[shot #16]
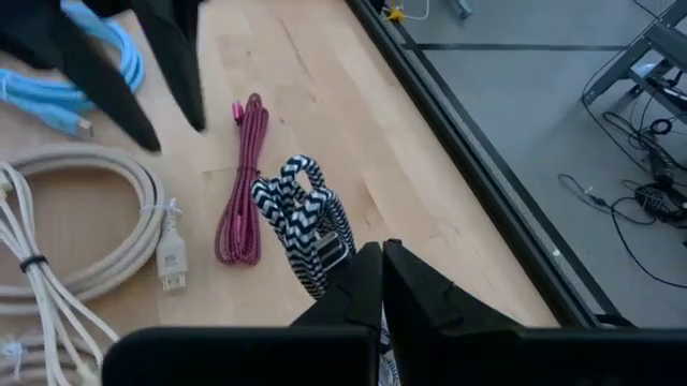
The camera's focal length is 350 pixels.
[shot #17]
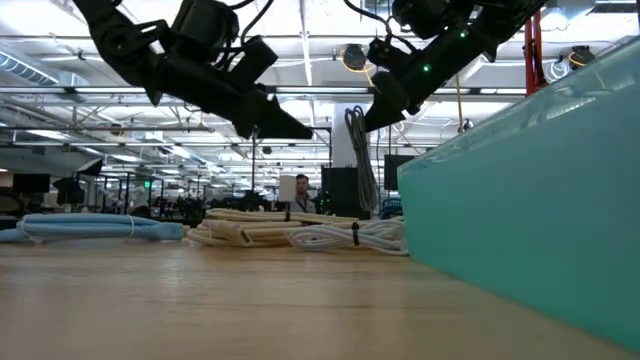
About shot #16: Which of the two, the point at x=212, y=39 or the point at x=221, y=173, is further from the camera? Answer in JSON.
{"result": "point at x=212, y=39"}
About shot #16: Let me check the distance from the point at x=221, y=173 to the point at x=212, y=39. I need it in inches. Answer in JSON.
{"result_in": 7.6}
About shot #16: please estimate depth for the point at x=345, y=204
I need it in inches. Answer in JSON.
{"result_in": 12.2}
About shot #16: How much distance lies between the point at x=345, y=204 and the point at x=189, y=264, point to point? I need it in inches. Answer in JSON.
{"result_in": 5.3}
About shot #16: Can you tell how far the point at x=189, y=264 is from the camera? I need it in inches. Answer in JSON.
{"result_in": 9.8}
